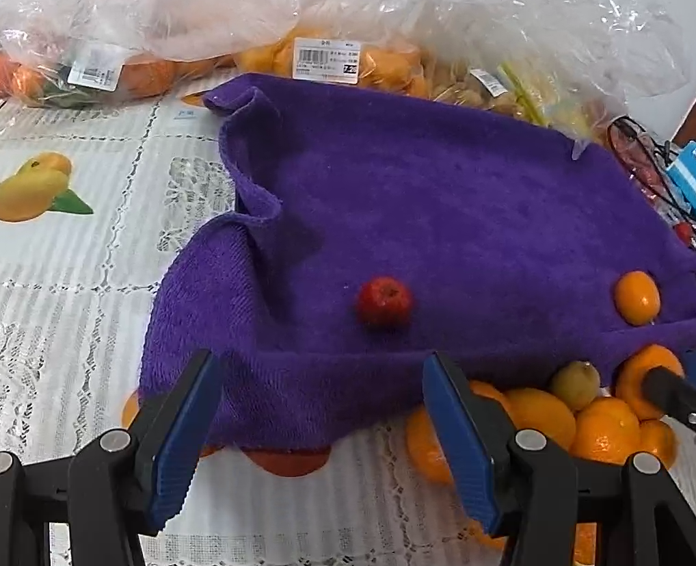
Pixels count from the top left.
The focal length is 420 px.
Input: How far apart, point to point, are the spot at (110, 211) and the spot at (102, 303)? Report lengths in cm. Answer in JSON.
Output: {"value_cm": 6.0}
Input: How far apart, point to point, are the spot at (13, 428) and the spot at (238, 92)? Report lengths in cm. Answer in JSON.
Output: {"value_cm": 21.3}
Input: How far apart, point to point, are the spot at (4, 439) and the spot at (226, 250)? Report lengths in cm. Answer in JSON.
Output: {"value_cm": 12.4}
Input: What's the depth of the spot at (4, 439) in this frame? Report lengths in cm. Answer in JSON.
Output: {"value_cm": 11.7}
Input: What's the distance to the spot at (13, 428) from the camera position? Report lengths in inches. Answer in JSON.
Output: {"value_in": 4.8}
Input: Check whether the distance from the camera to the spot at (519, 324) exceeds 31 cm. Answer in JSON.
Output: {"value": false}
